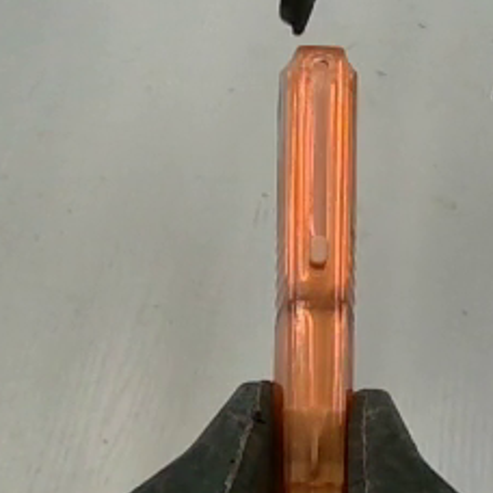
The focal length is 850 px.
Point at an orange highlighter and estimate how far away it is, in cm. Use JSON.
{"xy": [314, 325], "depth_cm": 13.5}
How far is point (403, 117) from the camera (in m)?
0.49
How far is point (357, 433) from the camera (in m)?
0.12
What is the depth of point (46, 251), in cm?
41.3
